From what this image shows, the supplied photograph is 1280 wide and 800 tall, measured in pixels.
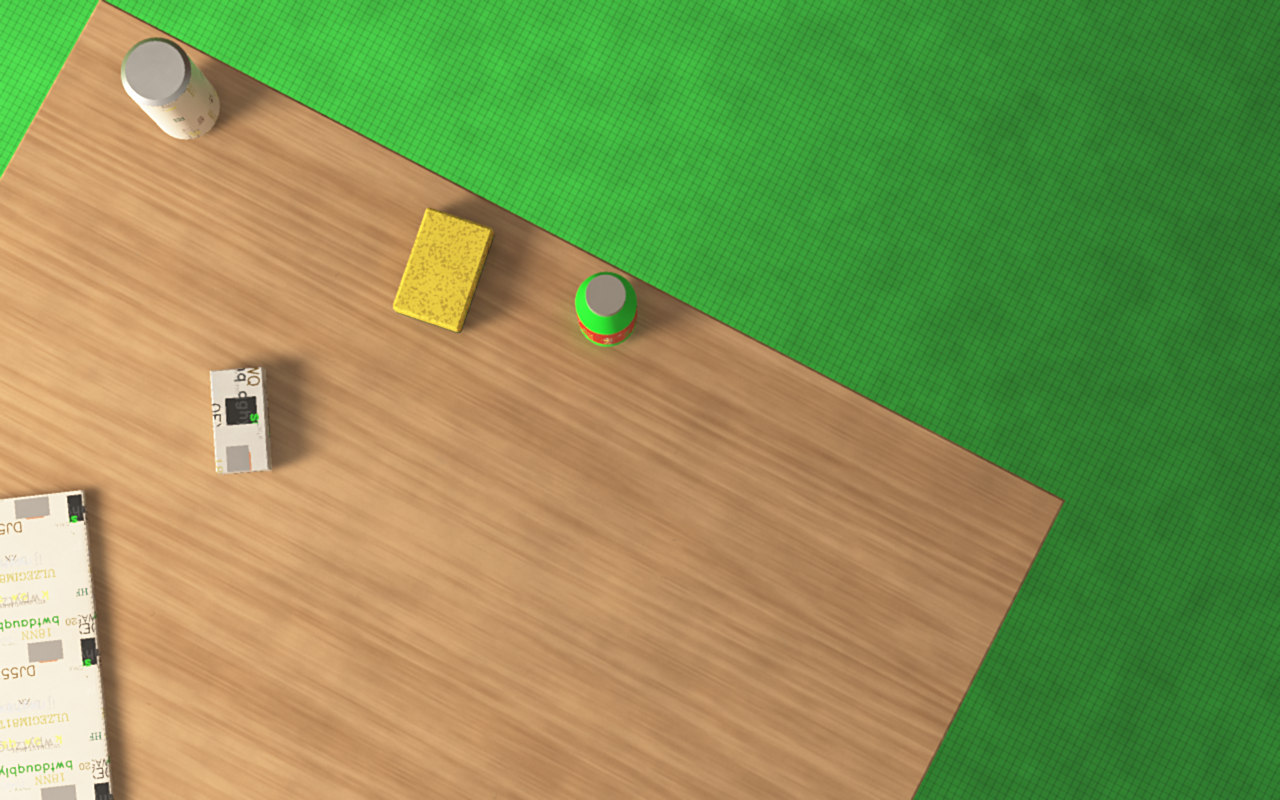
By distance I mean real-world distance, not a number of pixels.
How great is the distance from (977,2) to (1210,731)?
0.848 meters

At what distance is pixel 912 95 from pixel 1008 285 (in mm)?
239

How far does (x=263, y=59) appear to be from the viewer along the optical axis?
2.696 meters

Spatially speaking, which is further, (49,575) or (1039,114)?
(1039,114)

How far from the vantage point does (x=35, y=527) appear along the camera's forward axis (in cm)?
190.4

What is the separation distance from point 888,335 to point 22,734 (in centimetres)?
113.9

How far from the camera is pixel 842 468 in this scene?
191.8 cm

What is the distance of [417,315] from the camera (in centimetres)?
190.4

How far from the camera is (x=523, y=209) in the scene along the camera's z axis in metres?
2.681

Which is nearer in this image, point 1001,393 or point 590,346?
point 590,346

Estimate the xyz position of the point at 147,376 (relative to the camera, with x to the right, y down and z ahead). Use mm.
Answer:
(-394, -19, 1924)

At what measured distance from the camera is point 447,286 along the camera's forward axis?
6.252ft

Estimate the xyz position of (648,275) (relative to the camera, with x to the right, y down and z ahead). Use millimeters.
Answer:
(9, -138, 2675)

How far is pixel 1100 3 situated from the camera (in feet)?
8.869

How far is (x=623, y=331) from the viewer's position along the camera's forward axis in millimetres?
1858

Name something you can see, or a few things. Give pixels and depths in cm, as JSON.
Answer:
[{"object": "box", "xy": [241, 420], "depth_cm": 190.0}, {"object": "sponge", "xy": [443, 270], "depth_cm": 190.7}]

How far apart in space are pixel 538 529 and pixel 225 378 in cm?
27.5
